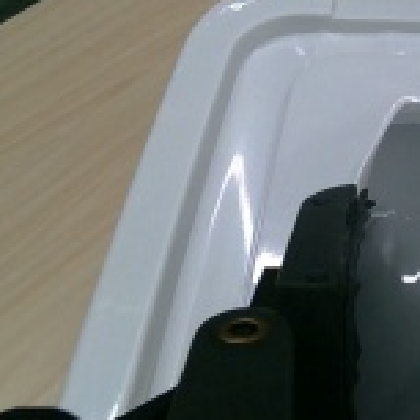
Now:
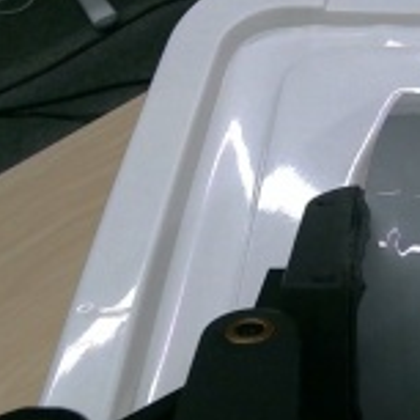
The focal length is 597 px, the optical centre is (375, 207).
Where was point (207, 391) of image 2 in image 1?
on the gripper
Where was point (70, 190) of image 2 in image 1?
out of view
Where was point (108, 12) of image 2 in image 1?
out of view
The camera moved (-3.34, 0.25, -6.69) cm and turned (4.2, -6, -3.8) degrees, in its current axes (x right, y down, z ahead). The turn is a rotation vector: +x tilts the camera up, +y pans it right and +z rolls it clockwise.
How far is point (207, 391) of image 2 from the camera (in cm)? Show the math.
In image 1: it moves with the camera, so can't triangulate
Estimated depth ≈ 6.2 cm
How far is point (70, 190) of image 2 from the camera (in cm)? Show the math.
In image 1: out of view, so can't triangulate
Estimated depth ≈ 42.9 cm
